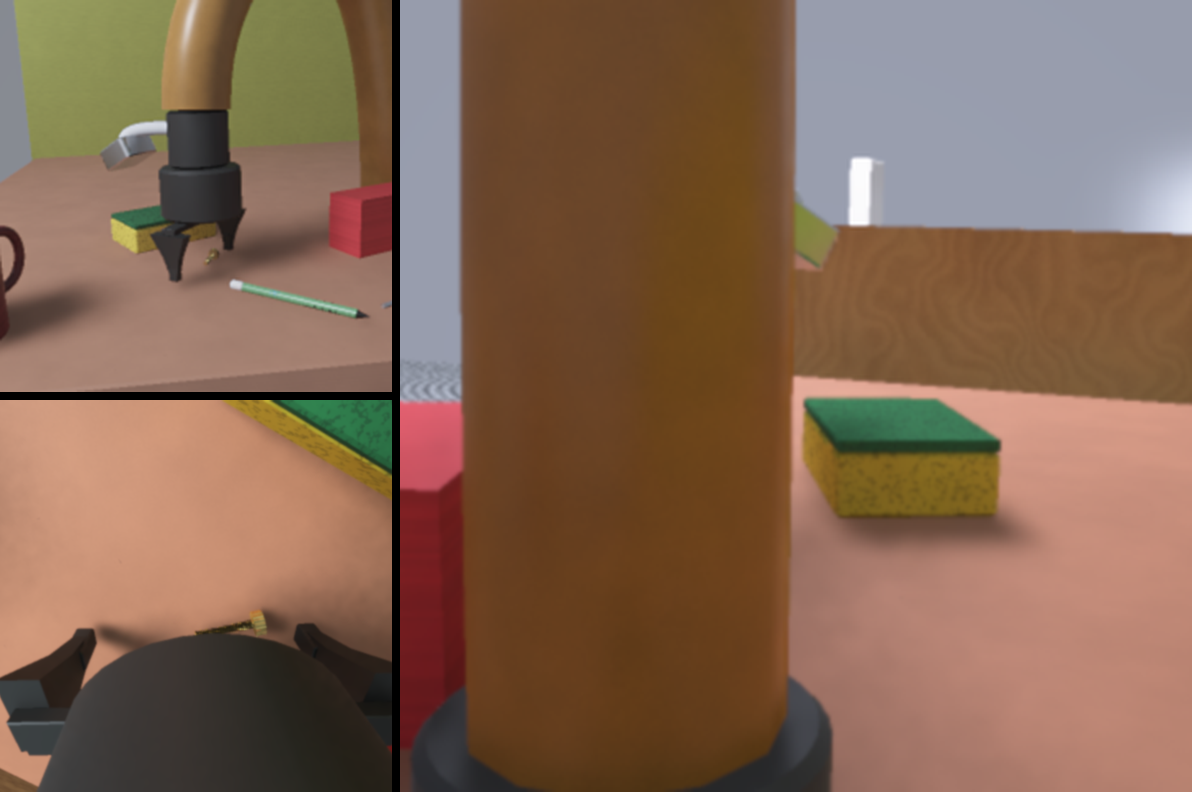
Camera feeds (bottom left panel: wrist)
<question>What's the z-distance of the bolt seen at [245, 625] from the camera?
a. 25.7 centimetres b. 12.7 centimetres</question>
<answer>b.</answer>
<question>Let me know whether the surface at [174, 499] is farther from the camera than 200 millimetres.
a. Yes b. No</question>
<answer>b.</answer>
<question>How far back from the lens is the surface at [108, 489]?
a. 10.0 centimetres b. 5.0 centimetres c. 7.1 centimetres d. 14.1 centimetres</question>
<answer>a.</answer>
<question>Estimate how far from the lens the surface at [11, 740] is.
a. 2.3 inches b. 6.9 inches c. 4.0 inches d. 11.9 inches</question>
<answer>b.</answer>
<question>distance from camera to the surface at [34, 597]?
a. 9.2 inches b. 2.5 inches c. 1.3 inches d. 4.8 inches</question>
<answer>d.</answer>
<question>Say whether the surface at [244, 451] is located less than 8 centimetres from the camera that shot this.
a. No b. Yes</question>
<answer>a.</answer>
